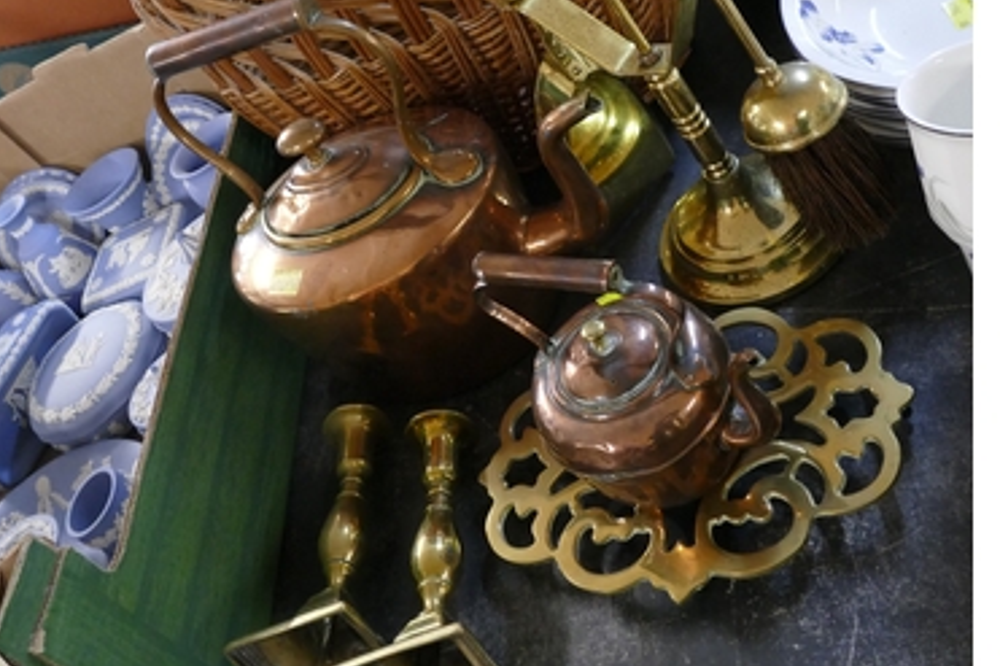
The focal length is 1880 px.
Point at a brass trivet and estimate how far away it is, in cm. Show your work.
Position in the image: (756, 492)
Edges: (502, 556), (912, 395)
Apparent span = √((912 - 502)² + (556 - 395)²) = 440 px
Actual span ≈ 22.5 cm
Distance from the camera = focal length · actual span / apparent span = 1880 · 22.5 / 440 = 96.1 cm
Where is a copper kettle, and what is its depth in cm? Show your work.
Position in the image: (384, 219)
Edges: (168, 41), (524, 349)
Apparent span = √((524 - 168)² + (349 - 41)²) = 471 px
Actual span ≈ 25.9 cm
Distance from the camera = focal length · actual span / apparent span = 1880 · 25.9 / 471 = 103.4 cm
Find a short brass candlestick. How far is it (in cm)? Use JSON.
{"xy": [432, 648], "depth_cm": 97.1}
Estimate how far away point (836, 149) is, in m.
0.987
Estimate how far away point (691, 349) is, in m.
0.914
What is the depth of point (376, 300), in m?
1.016
